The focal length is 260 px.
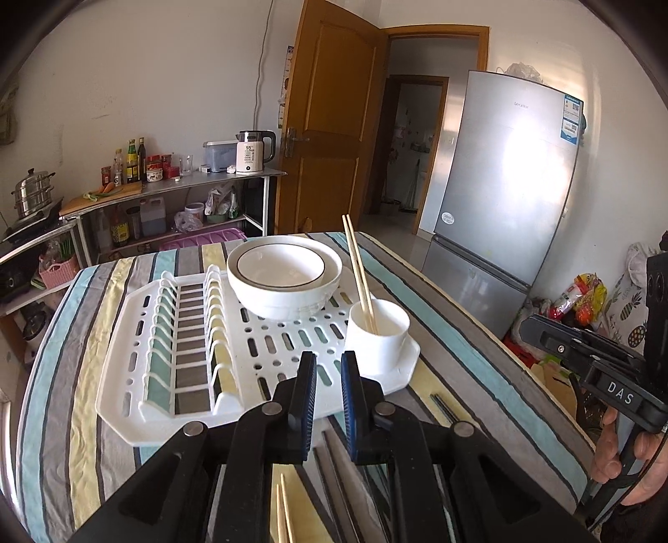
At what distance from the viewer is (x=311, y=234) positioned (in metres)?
0.62

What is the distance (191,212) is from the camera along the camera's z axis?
4.295 ft

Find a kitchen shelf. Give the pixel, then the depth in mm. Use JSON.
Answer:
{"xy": [167, 187], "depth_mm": 933}

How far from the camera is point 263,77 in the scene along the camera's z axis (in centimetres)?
122.6

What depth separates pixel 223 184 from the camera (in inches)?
50.43

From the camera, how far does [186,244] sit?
1.32 meters

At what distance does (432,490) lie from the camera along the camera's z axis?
4.6 centimetres

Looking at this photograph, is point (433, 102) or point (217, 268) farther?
point (433, 102)

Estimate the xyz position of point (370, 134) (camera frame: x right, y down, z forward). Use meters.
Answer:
(0.292, -1.179, 1.638)

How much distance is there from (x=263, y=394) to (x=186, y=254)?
36.6 centimetres

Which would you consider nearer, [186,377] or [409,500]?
[409,500]

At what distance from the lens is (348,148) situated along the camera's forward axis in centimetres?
159.0

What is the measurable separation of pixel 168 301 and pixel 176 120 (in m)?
1.44

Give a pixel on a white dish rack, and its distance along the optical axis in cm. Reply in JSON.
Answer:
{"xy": [267, 347], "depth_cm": 30.9}

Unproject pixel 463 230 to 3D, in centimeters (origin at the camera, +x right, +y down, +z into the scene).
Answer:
(53.3, -24.8, 91.5)

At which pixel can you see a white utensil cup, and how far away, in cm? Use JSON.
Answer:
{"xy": [378, 336], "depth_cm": 25.1}

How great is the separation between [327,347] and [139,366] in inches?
9.42

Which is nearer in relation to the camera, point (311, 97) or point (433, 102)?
point (311, 97)

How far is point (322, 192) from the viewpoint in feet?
5.47

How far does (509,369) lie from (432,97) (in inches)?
132.88
